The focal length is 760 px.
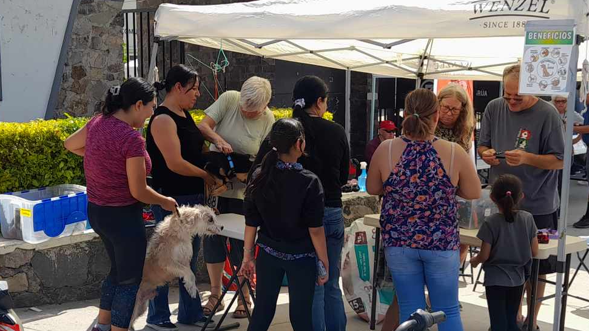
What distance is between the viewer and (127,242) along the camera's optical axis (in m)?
4.78

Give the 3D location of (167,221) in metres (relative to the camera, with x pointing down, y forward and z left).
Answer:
(0.38, 5.12, 0.86)

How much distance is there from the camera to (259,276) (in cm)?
445

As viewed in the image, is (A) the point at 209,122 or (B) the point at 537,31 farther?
(A) the point at 209,122

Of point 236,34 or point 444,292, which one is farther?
point 236,34

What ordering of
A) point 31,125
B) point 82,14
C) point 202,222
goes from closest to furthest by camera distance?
1. point 202,222
2. point 31,125
3. point 82,14

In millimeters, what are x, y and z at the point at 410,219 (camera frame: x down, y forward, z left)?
(301, 4318, -640)

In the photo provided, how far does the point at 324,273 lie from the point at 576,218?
23.2ft

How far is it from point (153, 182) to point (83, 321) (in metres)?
1.33

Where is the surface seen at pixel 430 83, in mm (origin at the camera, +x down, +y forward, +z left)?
(-1126, 10612, -1854)

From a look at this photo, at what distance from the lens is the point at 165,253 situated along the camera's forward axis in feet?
16.6

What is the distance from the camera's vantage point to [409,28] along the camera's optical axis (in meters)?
4.50

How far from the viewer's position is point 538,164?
5464mm

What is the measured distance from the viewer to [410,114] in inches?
171

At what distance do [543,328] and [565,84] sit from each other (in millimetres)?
2626

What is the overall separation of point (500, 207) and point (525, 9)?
125 centimetres

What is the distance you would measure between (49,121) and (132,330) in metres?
2.61

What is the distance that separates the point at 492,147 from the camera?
590 cm

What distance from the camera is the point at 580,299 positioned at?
265 inches

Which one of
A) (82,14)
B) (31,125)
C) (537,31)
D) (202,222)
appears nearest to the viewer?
(537,31)

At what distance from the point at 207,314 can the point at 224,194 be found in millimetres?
903

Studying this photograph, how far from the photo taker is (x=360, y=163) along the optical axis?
816 cm

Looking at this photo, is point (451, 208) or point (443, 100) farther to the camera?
point (443, 100)
